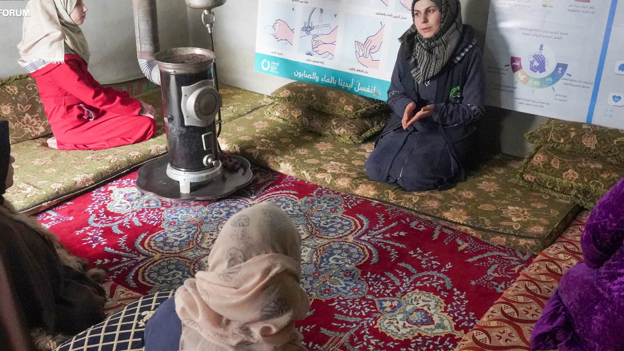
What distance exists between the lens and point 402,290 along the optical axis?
9.29ft

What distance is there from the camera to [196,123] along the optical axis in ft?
11.6

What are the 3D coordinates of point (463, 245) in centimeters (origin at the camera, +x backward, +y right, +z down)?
(-318, 77, 35)

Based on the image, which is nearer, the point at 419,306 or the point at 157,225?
the point at 419,306

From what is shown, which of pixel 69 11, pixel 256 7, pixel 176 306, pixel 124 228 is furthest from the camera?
pixel 256 7

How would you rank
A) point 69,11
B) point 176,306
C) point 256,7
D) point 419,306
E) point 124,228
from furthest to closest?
point 256,7
point 69,11
point 124,228
point 419,306
point 176,306

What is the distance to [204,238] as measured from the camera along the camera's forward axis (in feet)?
10.7

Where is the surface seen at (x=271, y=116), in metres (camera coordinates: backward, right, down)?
(-4.64, -0.30, -0.43)

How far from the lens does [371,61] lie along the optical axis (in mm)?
4370

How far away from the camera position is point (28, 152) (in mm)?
4141

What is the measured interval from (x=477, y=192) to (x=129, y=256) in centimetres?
193

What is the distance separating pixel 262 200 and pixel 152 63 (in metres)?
1.07

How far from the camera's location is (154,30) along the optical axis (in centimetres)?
390

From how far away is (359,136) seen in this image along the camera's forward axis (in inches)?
168

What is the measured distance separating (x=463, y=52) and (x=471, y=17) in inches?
16.9

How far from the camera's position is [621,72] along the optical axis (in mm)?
3486

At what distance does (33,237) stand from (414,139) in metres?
2.24

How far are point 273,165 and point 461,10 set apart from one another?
4.92 ft

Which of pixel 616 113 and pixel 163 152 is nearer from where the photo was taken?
pixel 616 113

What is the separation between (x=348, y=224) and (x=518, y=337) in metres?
1.22

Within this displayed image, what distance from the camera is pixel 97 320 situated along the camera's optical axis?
2.45 meters

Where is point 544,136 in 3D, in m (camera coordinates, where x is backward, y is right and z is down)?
(-3.59, 1.33, -0.22)

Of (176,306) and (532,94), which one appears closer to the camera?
(176,306)
